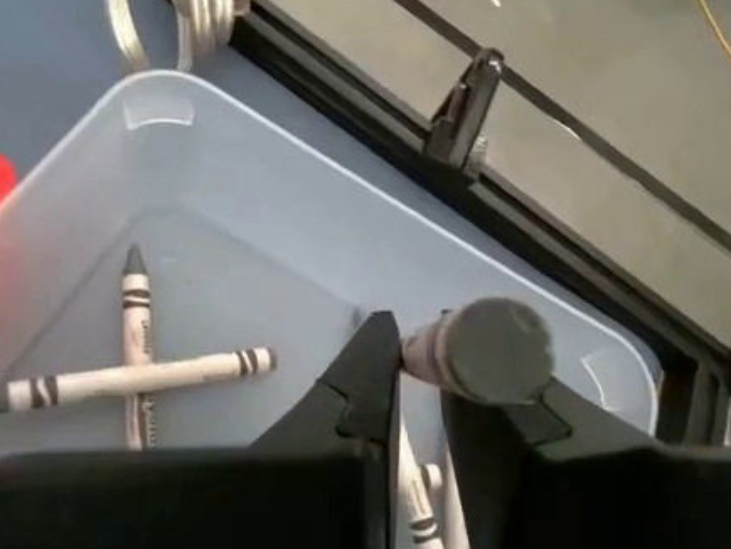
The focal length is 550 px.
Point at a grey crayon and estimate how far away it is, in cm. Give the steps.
Position in the image: (477, 346)
Endpoints: (478, 298), (478, 403)
Span in the image = 403 − 298 = 105 px
Actual span ≈ 1.2 cm
Distance from the camera = focal length × actual span ÷ span in the image = 550 × 1.2 ÷ 105 = 6.3 cm
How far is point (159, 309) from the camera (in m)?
0.189
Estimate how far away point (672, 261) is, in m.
1.472
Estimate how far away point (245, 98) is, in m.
0.235
